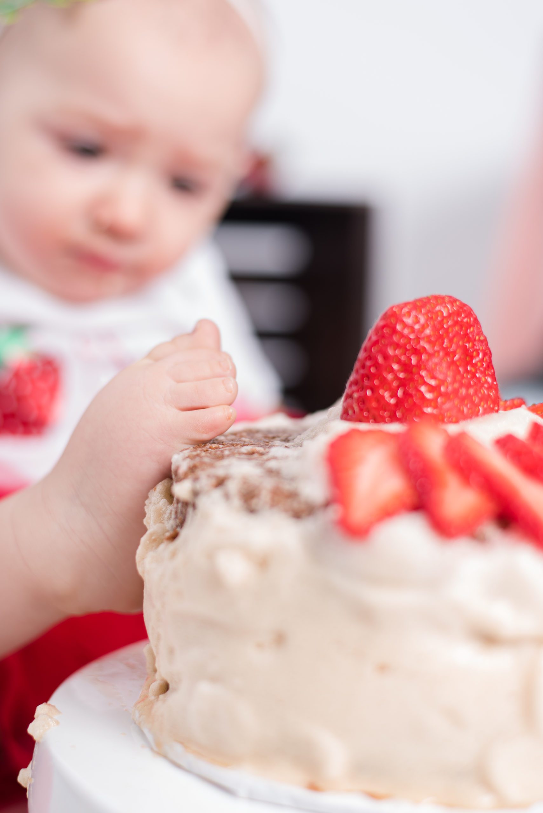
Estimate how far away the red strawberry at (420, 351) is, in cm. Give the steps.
Opposite edges: (343, 398), (500, 398)
True span ~ 3.6 cm
Span in the image = 500 - 343 = 157 px
Focal length ~ 1650 px
Depth = focal length * true span / span in the image = 1650 * 3.6 / 157 = 37.8 cm
